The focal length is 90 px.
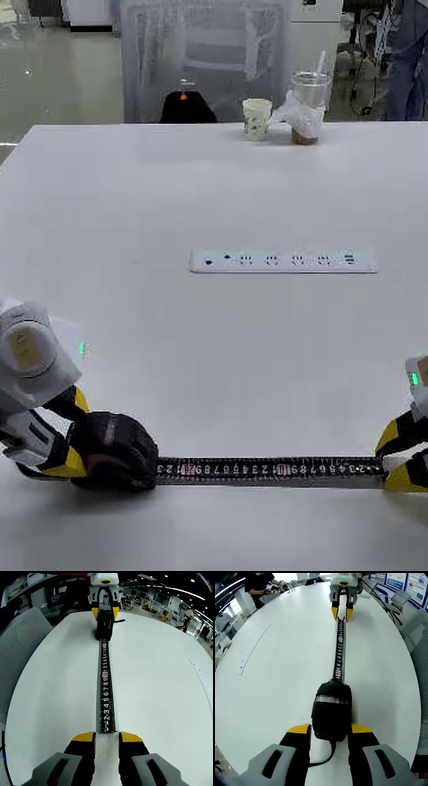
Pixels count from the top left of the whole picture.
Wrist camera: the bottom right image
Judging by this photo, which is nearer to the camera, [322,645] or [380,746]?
[380,746]

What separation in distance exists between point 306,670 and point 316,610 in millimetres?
327

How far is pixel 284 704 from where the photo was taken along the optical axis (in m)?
0.193

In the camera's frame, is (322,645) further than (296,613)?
No

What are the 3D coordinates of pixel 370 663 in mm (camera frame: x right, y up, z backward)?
(115, 38, -200)

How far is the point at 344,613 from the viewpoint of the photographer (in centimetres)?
30.9

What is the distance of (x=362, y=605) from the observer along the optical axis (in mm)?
341

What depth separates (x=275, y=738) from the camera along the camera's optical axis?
16.4 centimetres

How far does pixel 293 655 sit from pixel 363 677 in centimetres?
18.7

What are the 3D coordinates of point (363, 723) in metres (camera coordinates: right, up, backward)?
(0.080, -0.086, -0.153)

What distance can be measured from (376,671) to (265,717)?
0.289 metres

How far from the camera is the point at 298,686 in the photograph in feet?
0.673

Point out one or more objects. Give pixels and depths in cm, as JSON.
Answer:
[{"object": "case", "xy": [332, 711], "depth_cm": 8.7}]

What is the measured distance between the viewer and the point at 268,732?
0.562ft

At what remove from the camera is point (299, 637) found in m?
0.274

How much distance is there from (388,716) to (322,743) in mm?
145

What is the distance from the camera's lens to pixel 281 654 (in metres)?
0.256

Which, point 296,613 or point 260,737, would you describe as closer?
point 260,737
